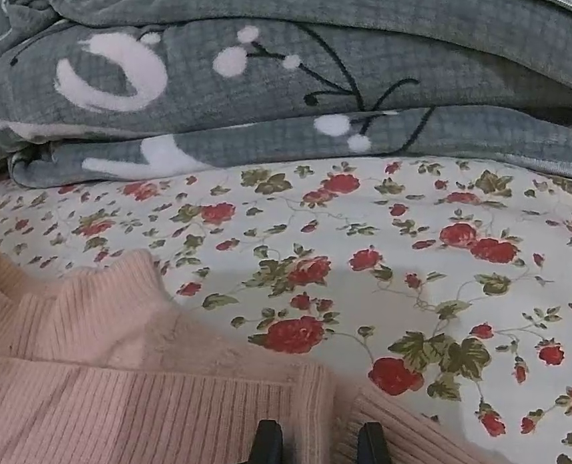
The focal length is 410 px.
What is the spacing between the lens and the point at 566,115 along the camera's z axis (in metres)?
0.235

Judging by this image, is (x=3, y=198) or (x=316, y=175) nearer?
(x=316, y=175)

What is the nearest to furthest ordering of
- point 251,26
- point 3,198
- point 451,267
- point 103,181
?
point 451,267 < point 251,26 < point 103,181 < point 3,198

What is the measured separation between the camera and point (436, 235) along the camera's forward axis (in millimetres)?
195

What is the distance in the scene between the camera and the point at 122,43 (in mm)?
264

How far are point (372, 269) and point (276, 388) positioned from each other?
3.18 inches

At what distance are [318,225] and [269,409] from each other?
0.382 ft

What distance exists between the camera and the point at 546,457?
95 mm

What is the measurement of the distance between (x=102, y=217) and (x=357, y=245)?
0.571 ft

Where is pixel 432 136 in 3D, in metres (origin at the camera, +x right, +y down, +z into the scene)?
(0.090, -0.064, 0.247)

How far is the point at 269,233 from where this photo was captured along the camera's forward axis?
0.216 metres

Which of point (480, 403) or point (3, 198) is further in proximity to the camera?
point (3, 198)

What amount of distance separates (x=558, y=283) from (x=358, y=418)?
119 millimetres

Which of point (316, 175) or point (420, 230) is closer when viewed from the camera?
point (420, 230)

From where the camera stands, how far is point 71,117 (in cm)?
27.7

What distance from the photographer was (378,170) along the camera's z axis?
245 mm

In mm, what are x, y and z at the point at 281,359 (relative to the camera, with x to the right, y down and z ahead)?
(-2, 44, 139)

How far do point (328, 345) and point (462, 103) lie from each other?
18.8cm

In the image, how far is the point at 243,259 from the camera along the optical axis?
7.98 inches

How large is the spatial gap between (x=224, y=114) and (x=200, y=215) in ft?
0.248

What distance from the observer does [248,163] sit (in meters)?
0.273

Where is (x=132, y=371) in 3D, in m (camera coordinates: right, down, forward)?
(-0.057, 0.048, 0.136)

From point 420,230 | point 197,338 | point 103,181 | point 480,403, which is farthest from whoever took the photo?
point 103,181
